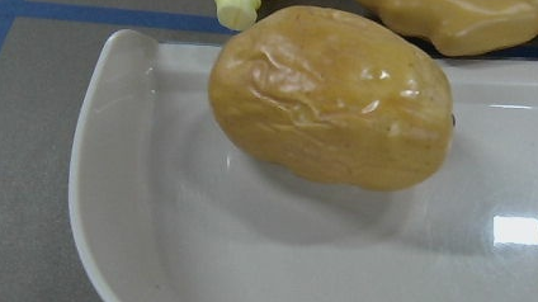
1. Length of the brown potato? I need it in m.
approximately 0.087 m
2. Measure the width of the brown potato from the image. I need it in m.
approximately 0.059 m
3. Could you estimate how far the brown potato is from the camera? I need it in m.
approximately 0.194 m
